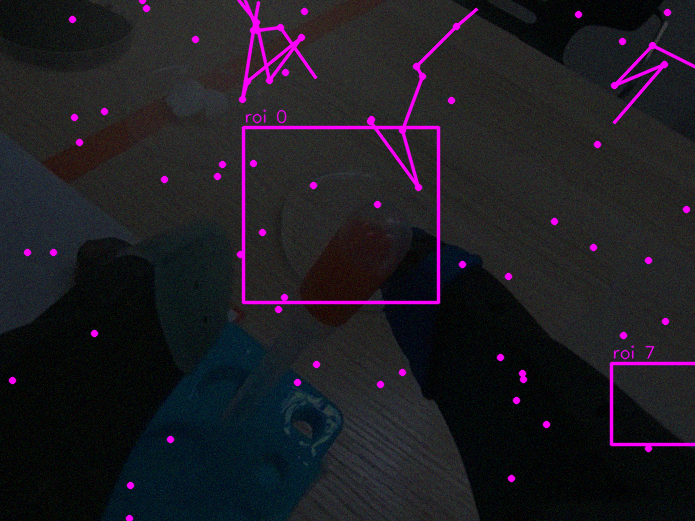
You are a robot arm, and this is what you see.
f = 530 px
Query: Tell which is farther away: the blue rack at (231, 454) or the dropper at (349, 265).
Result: the blue rack
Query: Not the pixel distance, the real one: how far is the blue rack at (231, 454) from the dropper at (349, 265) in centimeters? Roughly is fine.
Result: about 8cm
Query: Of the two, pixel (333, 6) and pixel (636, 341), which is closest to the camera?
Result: pixel (636, 341)
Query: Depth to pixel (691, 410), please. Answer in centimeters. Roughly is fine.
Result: about 28cm
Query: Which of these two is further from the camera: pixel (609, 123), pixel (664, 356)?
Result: pixel (609, 123)
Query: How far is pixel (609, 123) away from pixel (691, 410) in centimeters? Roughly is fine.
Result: about 24cm
